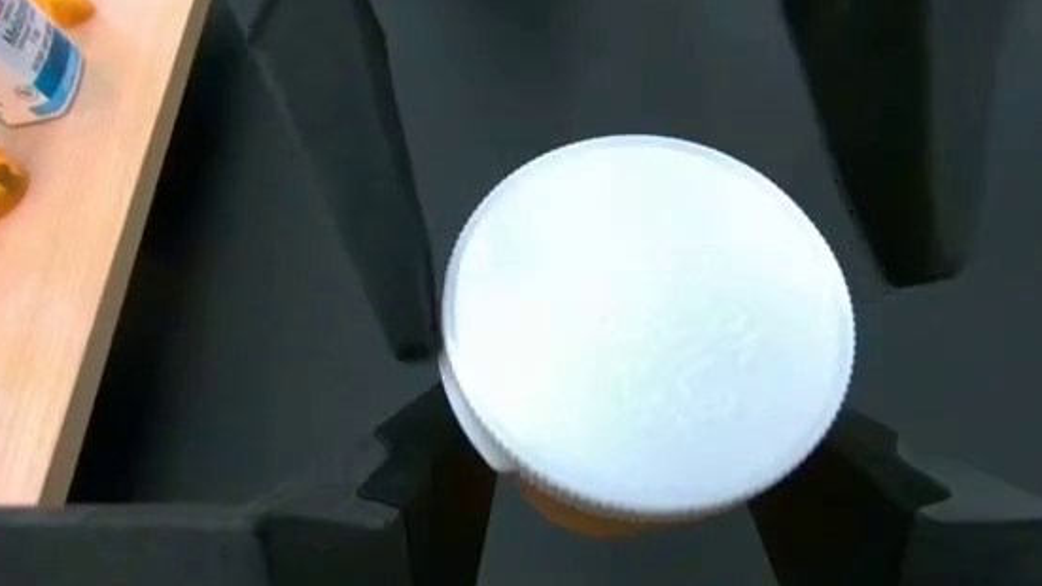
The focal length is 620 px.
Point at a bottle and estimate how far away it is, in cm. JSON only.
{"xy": [14, 61], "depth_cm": 28.2}
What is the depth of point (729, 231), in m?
0.066
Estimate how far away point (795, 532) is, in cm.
8.1
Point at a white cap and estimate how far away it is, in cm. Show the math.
Position in the image: (649, 307)
Edges: (445, 327), (853, 327)
Span in the image = 853 - 445 = 408 px
Physical span ≈ 4.2 cm
Distance = focal length × physical span / span in the image = 620 × 4.2 / 408 = 6.4 cm
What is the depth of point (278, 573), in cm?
3.7
